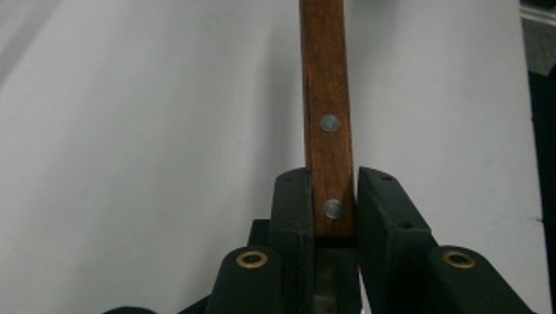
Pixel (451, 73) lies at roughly 18.1 cm from the camera.
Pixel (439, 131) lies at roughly 16.5 cm from the camera.
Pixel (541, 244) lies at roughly 14.3 cm from the camera.
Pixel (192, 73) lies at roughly 17.3 cm from the camera.
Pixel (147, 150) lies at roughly 15.4 cm from the camera.
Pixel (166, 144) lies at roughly 15.6 cm from the camera.
